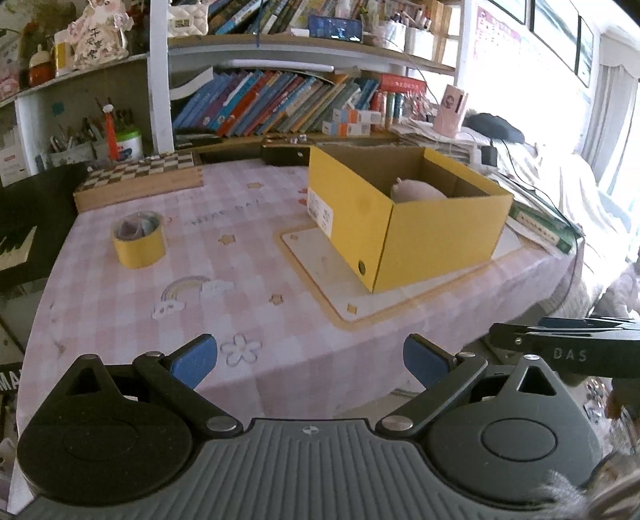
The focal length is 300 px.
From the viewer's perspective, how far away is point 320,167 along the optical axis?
41.9cm

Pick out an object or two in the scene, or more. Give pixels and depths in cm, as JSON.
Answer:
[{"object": "yellow cardboard box", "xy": [436, 240], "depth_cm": 33.1}, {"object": "pale plush toy", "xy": [416, 189], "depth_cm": 44.0}, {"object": "yellow tape roll", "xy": [138, 240], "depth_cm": 34.2}, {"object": "wooden chessboard box", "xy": [140, 176], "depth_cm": 50.9}]

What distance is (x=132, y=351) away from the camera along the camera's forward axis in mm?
257

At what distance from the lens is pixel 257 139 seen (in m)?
0.744

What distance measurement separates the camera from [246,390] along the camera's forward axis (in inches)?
10.27

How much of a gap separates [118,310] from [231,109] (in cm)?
62.7

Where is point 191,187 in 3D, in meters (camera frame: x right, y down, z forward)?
(-0.241, -0.160, 0.566)

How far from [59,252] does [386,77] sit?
102.9 centimetres

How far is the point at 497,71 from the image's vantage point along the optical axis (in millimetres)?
1173

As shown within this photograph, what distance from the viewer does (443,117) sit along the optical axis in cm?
77.1

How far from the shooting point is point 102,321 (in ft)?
0.920

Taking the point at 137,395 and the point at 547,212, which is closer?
the point at 137,395

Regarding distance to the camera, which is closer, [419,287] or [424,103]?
[419,287]

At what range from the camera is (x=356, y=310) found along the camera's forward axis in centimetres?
32.7

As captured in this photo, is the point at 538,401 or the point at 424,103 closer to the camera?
the point at 538,401

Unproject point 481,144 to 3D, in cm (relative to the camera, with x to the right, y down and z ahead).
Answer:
(53.2, -37.6, 75.6)

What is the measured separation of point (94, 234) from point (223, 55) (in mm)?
651

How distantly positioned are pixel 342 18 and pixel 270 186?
547 millimetres
